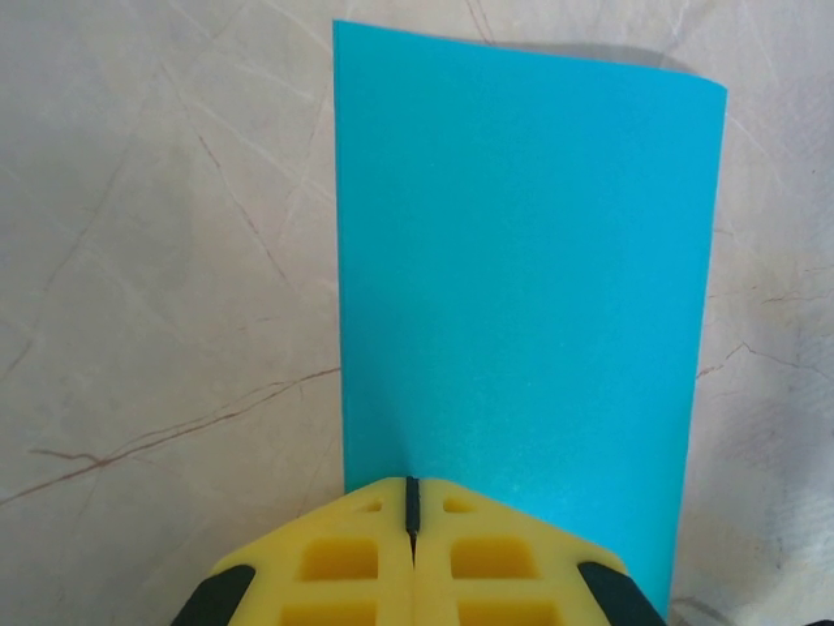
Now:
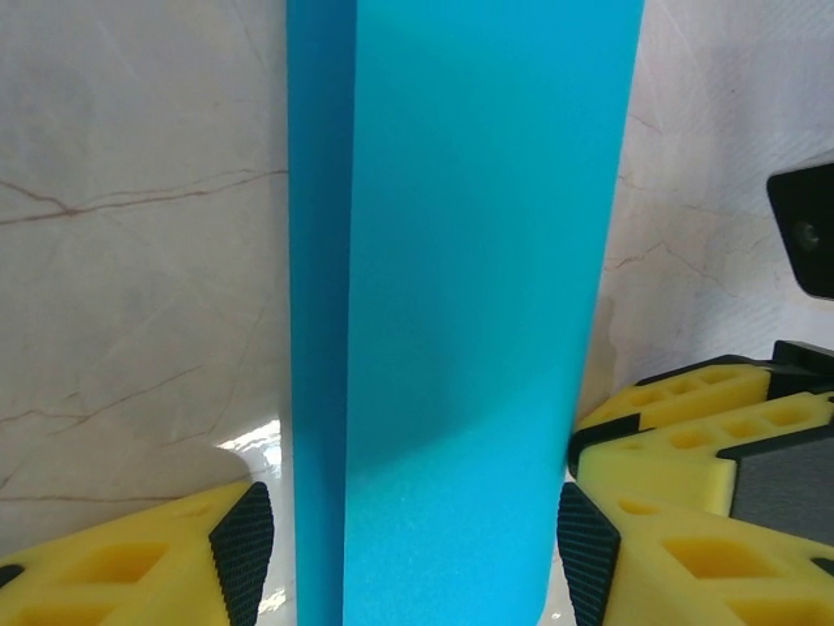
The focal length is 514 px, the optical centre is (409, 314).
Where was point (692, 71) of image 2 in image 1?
[762, 163]
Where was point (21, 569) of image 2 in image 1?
on the gripper
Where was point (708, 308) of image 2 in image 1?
[807, 400]
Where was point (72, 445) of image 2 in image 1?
out of view
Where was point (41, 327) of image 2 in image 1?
[76, 577]
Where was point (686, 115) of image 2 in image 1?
[759, 209]
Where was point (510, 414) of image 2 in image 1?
hidden
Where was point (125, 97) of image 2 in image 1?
[151, 345]
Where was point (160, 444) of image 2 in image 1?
out of view
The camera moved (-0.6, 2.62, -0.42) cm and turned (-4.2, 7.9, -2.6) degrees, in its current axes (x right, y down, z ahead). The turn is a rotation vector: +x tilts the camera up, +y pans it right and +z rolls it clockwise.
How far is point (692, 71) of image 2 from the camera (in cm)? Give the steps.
Match in image 1: (762, 163)
Lens distortion: small
With the camera's turn undone = (762, 163) rotated by (4.2, -7.9, 2.6) degrees = (679, 149)
Disparity in y = 149 - 71 = 78 px
Pixels from centre = 149 - 314 = -165 px
Depth = (focal length * move down - pixels from centre * move ahead) / disparity = (514 * 2.62 - (-165) * (-0.42)) / 78 = (1346.68 - 69.3) / 78 = 1277.38 / 78 = 16.4 cm
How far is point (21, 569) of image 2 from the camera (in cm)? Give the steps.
Match in image 1: it moves with the camera, so can't triangulate
Depth by eye ≈ 6.3 cm
